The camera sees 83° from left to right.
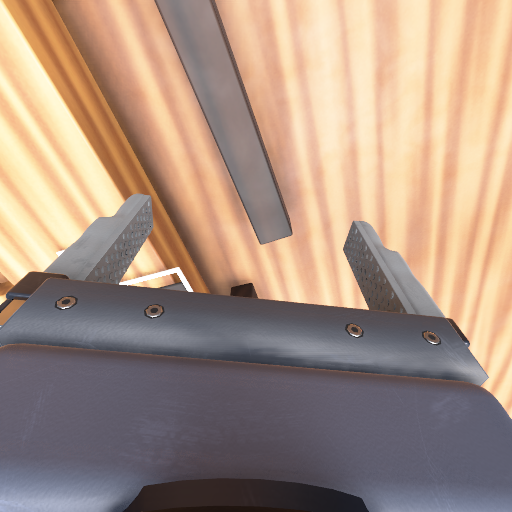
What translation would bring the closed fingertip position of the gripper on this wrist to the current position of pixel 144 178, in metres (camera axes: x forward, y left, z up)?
(0.067, 0.087, 0.044)

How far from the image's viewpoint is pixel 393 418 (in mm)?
55

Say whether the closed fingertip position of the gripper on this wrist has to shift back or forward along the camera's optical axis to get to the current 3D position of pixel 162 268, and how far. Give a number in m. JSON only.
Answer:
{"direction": "forward", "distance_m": 0.064}

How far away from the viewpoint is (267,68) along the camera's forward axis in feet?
0.693

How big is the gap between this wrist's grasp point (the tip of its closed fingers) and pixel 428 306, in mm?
94

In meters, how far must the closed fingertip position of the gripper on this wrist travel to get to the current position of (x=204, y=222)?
0.131

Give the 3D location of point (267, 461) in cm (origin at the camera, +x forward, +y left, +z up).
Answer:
(4.6, -0.2, -3.3)

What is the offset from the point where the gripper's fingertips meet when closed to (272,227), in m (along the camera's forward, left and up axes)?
(0.076, -0.016, 0.005)

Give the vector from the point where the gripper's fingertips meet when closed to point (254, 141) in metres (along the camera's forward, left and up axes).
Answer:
(0.037, -0.001, 0.061)

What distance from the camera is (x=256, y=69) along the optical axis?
21.2cm

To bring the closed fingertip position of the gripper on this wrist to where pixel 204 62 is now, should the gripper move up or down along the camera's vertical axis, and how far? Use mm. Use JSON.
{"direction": "up", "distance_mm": 99}

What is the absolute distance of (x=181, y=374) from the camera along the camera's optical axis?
57mm

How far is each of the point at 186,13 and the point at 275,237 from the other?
15.6 centimetres

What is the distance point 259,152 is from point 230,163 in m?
0.022

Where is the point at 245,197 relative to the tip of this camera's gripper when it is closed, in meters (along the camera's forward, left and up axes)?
(0.061, 0.006, 0.027)

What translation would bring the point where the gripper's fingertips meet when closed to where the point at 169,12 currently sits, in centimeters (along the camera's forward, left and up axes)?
(-0.1, 4.6, 11.8)

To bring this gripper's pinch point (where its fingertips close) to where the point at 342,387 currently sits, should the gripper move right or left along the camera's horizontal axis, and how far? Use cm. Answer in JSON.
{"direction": "right", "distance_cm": 2.0}

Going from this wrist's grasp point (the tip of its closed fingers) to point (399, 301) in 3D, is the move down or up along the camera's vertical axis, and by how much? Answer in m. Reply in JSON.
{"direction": "down", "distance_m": 0.035}

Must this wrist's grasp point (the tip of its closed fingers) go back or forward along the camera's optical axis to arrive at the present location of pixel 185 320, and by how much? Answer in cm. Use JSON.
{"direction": "back", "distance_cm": 9.4}
